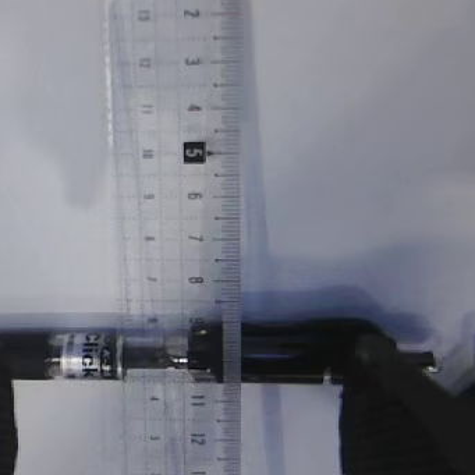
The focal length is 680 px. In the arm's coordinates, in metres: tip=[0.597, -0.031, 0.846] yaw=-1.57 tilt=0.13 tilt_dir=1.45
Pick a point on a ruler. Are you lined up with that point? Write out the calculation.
Ruler: pixel (173, 185)
Going straight down, the gripper lands at: (193, 249)
Offset right in the image ≈ -0.006 m
Offset up in the image ≈ 0.015 m
Image right, in the arm's axes = (cos(yaw), sin(yaw)) = (cos(-1.57), sin(-1.57)) = (0.001, -1.000)
Image up, in the arm's axes = (-sin(yaw), cos(yaw)) = (1.000, 0.001)
Move = offset right · image right + offset up · image up = -0.006 · (0.001, -1.000) + 0.015 · (1.000, 0.001) = (0.015, 0.006) m
New position = tip + move = (0.597, -0.031) + (0.015, 0.006) = (0.612, -0.025) m
Distance to move = √(0.015² + 0.006²) = 0.016 m
Lined up (within 0.02 m)? 0.016 < 0.02, so yes
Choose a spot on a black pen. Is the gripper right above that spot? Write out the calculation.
Black pen: pixel (137, 353)
Going straight down, the gripper lands at: (193, 249)
Offset right in the image ≈ -0.014 m
Offset up in the image ≈ -0.028 m
Image right, in the arm's axes = (cos(yaw), sin(yaw)) = (cos(-1.57), sin(-1.57)) = (0.001, -1.000)
Image up, in the arm's axes = (-sin(yaw), cos(yaw)) = (1.000, 0.001)
Move = offset right · image right + offset up · image up = -0.014 · (0.001, -1.000) + (-0.028) · (1.000, 0.001) = (-0.028, 0.014) m
New position = tip + move = (0.597, -0.031) + (-0.028, 0.014) = (0.569, -0.017) m
Distance to move = √((-0.028)² + 0.014²) = 0.031 m
Lined up (within 0.02 m)? 0.031 ≥ 0.02, so no
